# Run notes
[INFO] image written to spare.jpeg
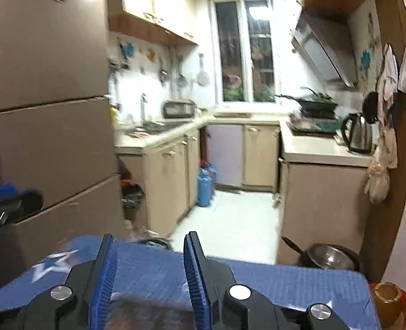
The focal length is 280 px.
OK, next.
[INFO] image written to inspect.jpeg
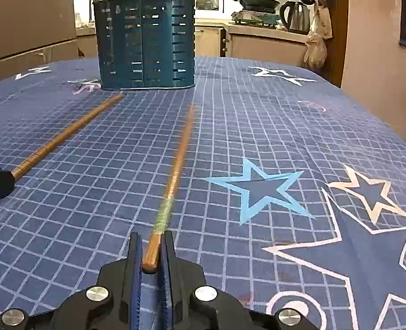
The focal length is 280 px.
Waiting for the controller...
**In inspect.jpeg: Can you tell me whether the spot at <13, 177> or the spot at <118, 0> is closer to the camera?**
spot at <13, 177>

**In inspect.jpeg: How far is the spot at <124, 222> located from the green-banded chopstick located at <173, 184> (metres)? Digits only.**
0.05

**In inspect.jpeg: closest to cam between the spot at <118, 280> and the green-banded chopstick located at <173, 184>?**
spot at <118, 280>

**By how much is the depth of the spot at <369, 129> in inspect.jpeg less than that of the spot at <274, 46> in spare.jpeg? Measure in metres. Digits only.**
2.72

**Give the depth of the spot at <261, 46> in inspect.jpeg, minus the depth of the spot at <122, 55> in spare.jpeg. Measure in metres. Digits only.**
-0.80

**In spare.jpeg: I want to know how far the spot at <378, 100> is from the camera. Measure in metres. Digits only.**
1.02

